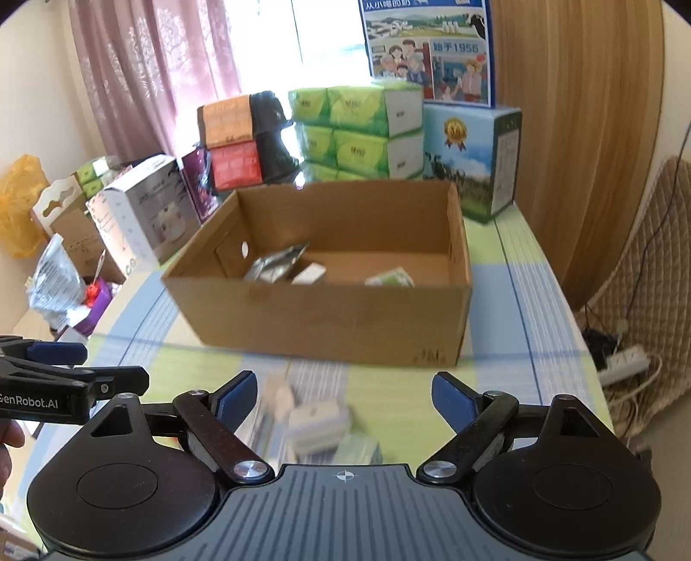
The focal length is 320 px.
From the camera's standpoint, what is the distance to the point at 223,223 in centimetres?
44.5

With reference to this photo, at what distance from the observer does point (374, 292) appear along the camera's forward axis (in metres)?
0.281

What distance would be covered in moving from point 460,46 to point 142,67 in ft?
5.139

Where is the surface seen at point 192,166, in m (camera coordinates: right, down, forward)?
(-0.330, -0.283, 0.596)

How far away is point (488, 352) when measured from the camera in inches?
14.15

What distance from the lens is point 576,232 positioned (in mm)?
699

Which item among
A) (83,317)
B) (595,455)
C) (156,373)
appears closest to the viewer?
(595,455)

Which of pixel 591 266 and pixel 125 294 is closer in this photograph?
pixel 125 294

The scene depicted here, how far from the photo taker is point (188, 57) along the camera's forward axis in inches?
42.52

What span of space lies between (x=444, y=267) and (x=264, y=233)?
29.8cm

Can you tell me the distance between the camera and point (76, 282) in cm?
92.7

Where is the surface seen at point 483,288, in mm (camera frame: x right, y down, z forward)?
(196, -14, 433)

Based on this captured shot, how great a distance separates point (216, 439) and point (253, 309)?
27.5 centimetres

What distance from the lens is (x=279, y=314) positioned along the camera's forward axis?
1.085ft

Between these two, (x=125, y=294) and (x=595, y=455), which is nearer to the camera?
(x=595, y=455)

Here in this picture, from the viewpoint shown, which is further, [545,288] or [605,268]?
[605,268]

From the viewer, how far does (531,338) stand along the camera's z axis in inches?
14.20

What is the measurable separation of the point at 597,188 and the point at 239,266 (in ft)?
2.774

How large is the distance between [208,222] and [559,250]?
85.5cm

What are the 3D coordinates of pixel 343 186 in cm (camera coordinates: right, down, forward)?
(-0.4, -15.9, 44.0)

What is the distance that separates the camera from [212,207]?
70.0 cm

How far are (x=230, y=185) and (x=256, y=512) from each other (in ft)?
2.078

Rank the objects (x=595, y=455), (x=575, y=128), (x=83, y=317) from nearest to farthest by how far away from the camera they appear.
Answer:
(x=595, y=455) → (x=575, y=128) → (x=83, y=317)
